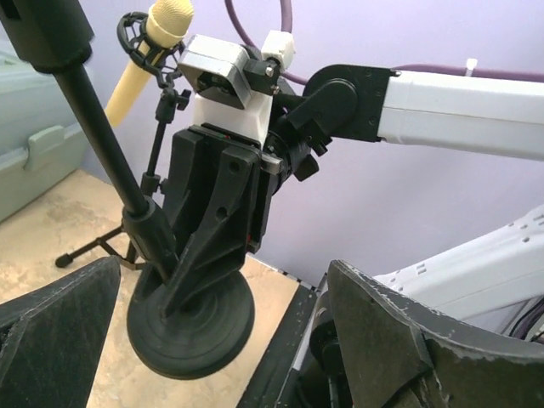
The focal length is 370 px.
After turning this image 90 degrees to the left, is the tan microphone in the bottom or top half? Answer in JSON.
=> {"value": "bottom"}
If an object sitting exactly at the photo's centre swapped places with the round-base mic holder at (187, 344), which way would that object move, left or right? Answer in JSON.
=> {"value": "left"}
